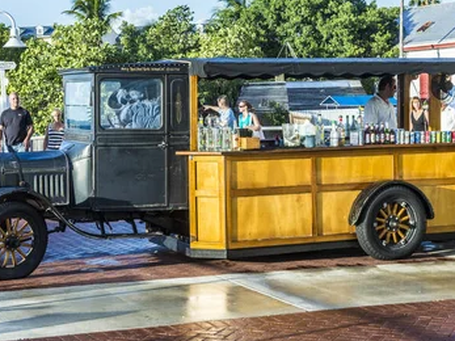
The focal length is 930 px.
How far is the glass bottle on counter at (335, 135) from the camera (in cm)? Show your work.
Edges: (334, 121), (334, 146)
Real size ≈ 25.6 cm
Size in pixels = 146 - 121 = 25 px
Depth = focal length · real size / size in pixels = 930 · 25.6 / 25 = 952.3 cm
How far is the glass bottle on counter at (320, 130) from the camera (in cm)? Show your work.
Edges: (321, 114), (320, 146)
Real size ≈ 33.1 cm
Size in pixels = √((321 - 320)² + (146 - 114)²) = 32 px
Depth = focal length · real size / size in pixels = 930 · 33.1 / 32 = 962.0 cm
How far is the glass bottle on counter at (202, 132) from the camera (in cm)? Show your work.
Edges: (202, 117), (201, 151)
Real size ≈ 34.6 cm
Size in pixels = √((202 - 201)² + (151 - 117)²) = 34 px
Depth = focal length · real size / size in pixels = 930 · 34.6 / 34 = 946.4 cm
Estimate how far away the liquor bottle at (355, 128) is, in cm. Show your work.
Edges: (355, 116), (357, 145)
Real size ≈ 31.2 cm
Size in pixels = √((357 - 355)² + (145 - 116)²) = 29 px
Depth = focal length · real size / size in pixels = 930 · 31.2 / 29 = 1000.6 cm
